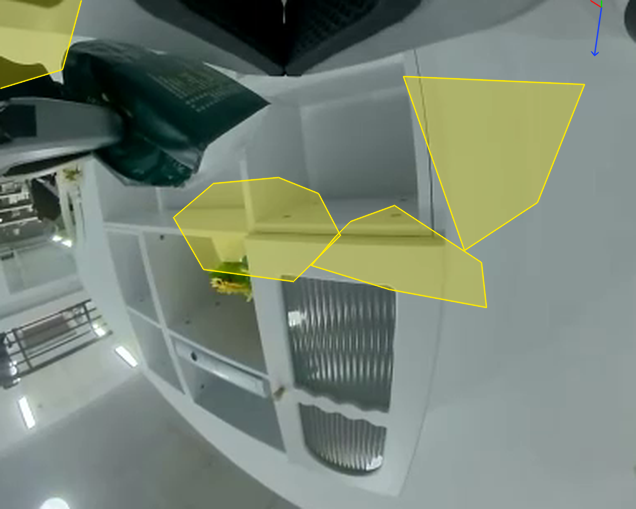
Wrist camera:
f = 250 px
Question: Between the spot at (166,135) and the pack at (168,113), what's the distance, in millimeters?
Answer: 14 millimetres

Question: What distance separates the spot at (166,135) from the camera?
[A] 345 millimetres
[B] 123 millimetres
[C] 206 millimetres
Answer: B

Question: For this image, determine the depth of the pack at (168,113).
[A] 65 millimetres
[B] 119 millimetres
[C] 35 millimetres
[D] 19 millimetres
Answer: B

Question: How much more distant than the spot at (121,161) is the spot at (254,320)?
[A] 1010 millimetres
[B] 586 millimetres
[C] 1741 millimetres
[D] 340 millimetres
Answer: B

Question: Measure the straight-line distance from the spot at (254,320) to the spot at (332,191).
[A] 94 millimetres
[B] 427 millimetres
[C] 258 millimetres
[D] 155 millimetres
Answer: B

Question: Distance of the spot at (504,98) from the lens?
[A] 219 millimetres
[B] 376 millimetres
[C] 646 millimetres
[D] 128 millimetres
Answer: A

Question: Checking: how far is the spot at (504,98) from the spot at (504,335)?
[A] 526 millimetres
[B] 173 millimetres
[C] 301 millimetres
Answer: C

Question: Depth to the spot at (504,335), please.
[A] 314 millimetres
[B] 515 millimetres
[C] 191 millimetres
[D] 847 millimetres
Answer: A

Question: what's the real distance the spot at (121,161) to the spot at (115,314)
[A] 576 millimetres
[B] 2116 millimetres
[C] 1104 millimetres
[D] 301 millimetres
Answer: B

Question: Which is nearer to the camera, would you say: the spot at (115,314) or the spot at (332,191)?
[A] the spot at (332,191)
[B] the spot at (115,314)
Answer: A

